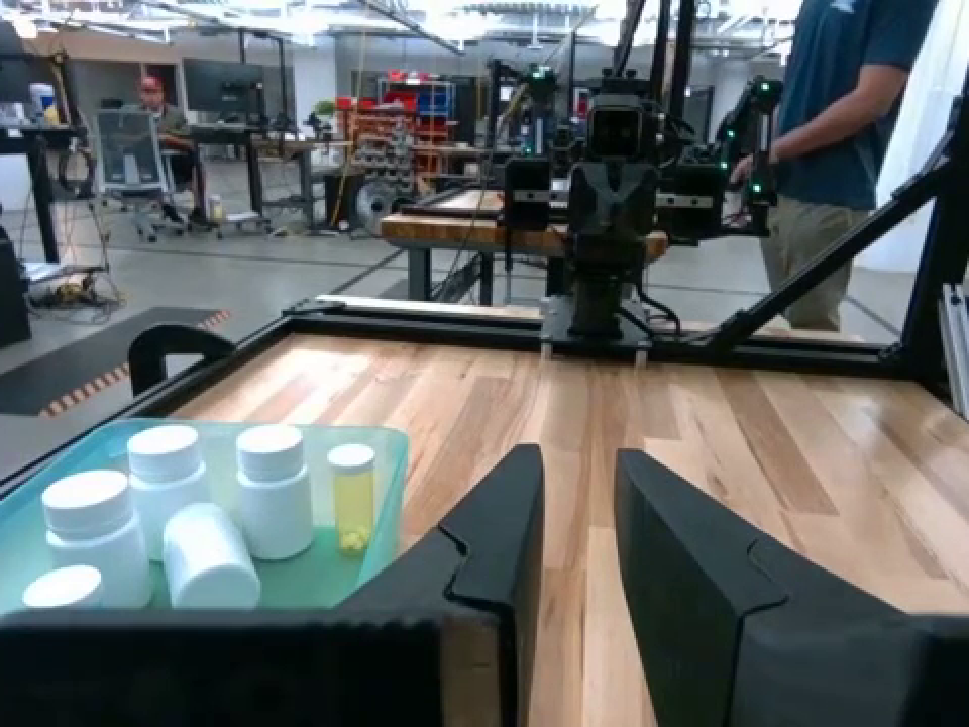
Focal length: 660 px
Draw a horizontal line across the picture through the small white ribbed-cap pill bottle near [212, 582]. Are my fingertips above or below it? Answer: above
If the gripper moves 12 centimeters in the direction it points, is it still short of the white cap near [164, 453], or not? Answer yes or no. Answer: yes
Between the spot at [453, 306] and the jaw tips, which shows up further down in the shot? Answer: the jaw tips
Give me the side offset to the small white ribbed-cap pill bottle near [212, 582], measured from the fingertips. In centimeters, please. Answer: left: 16.3
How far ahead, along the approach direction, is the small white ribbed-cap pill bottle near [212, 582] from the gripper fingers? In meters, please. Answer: 0.164
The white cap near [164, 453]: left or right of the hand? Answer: left
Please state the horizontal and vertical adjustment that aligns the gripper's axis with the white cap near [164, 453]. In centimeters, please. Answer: left: 20.9, down: 10.9
